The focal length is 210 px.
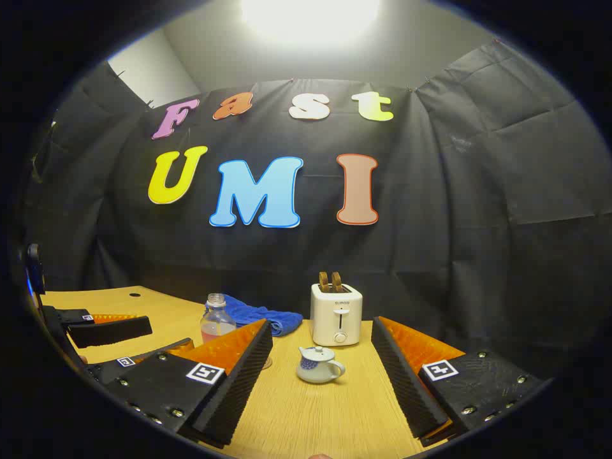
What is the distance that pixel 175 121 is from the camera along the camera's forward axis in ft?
2.646

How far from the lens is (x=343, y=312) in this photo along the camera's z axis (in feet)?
1.433

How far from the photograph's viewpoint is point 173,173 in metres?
0.724

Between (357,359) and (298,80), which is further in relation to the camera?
(298,80)

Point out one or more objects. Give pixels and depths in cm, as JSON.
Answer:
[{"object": "teapot", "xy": [318, 366], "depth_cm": 28.2}]

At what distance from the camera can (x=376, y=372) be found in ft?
0.995

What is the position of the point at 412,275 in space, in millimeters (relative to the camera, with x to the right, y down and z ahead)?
(374, 181, 631)

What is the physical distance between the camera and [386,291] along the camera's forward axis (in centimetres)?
67.0

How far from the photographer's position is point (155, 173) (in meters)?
0.715

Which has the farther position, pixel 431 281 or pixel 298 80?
pixel 298 80

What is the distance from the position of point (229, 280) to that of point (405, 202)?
2.441 feet

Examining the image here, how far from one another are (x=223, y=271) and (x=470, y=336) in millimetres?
868

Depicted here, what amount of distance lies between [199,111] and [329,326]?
1.243m

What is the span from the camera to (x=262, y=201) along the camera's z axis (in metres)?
0.720

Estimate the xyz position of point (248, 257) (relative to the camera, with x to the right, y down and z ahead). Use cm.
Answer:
(-20.3, 11.0, 69.9)

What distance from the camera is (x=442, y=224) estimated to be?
608mm

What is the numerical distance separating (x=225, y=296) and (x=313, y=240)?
0.404 meters

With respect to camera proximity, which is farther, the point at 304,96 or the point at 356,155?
the point at 304,96
